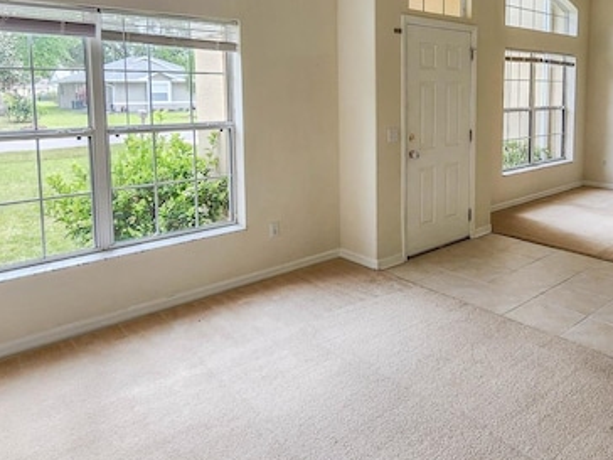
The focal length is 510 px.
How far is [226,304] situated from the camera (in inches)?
148

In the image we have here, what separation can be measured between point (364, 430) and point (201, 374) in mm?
979

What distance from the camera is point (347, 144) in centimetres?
438

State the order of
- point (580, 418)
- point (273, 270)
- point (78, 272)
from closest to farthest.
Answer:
point (580, 418) < point (78, 272) < point (273, 270)

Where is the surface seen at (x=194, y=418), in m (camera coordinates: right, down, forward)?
(-0.51, 0.86, 2.50)

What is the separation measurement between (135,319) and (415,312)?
187 cm

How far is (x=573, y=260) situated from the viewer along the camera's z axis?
14.4 feet

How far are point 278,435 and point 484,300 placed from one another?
1942mm

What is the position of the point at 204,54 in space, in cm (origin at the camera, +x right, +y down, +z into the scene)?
(-74, -129, 374)

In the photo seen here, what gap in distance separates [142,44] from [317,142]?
1567 millimetres

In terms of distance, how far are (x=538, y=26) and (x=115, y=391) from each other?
6473 millimetres

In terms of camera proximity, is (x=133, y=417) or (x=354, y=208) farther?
(x=354, y=208)

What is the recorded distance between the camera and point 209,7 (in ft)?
11.6

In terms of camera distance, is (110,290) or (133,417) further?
(110,290)

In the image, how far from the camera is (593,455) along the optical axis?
2.09 meters

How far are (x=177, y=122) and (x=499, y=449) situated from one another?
2.85 metres

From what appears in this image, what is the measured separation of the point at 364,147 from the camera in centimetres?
424

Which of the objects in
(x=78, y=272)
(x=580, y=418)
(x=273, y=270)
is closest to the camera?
(x=580, y=418)

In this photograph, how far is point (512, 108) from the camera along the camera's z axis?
6.35 metres

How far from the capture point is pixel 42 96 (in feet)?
10.4

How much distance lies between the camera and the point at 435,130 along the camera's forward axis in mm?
4589

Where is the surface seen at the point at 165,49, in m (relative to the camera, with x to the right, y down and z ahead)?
(-0.96, -1.25, 3.53)
